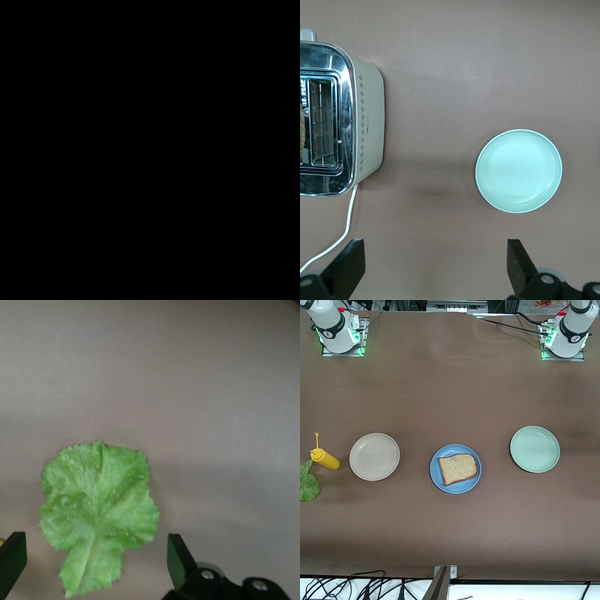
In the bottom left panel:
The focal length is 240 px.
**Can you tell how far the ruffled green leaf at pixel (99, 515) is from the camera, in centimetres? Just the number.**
23.6

